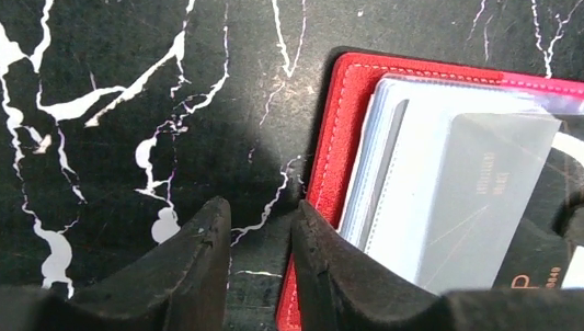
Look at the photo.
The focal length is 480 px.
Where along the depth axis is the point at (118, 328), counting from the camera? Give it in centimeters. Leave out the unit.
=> 4.3
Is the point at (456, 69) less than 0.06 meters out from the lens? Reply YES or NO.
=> NO
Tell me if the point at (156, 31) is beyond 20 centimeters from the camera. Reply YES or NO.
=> NO
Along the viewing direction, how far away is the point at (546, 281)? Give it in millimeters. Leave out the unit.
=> 183
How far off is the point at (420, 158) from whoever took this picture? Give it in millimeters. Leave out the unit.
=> 147
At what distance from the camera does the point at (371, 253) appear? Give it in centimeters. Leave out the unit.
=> 15.6
